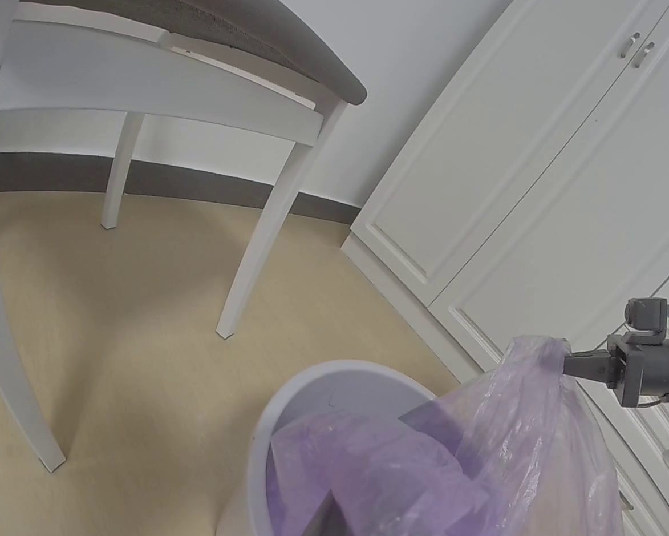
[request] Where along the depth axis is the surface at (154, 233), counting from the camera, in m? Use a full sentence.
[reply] From the lens, the surface at (154, 233) is about 0.629 metres away.
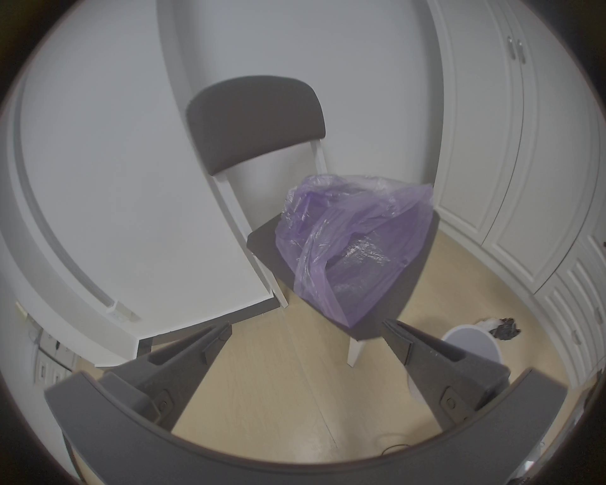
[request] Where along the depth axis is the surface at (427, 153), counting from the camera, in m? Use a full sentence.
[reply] From the lens, the surface at (427, 153) is about 0.873 metres away.
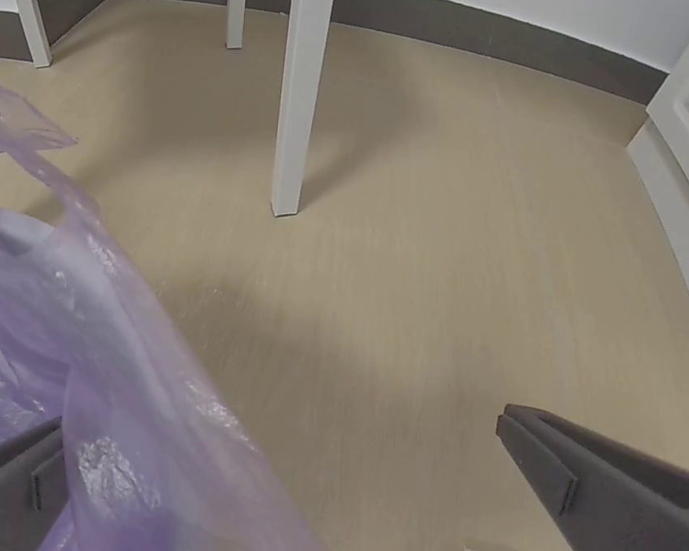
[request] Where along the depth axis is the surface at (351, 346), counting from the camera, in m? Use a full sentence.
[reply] From the lens, the surface at (351, 346) is about 0.400 metres away.
